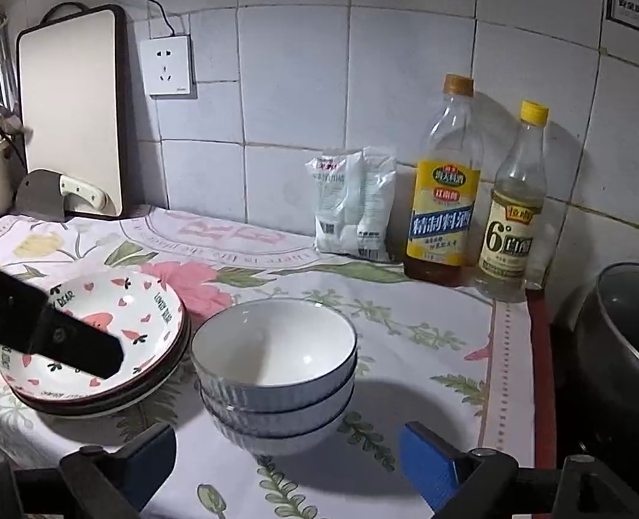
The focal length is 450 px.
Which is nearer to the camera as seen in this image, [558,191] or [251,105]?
[558,191]

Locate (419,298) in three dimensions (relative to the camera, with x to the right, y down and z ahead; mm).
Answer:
(123, 46, 545)

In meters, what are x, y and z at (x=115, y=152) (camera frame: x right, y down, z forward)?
(-0.323, -0.183, 0.664)

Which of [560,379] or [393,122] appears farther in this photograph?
[393,122]

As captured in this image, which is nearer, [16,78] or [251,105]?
[251,105]

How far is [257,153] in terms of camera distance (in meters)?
0.648

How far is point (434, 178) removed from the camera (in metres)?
0.512

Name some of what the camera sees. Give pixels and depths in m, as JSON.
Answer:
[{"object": "cutting board", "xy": [72, 104], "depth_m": 0.661}, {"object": "cleaver", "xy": [58, 194], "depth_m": 0.711}]

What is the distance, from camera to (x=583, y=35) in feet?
1.364

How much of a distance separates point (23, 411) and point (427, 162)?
514 millimetres

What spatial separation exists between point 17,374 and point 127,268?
0.252 meters

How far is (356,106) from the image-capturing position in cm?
56.6

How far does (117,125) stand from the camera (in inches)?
25.53

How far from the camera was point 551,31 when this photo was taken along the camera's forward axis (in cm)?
43.0

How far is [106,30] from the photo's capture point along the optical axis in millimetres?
589

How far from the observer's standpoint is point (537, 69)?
1.509ft

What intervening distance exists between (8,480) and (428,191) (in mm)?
510

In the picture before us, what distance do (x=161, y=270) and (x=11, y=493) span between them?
1.790 ft
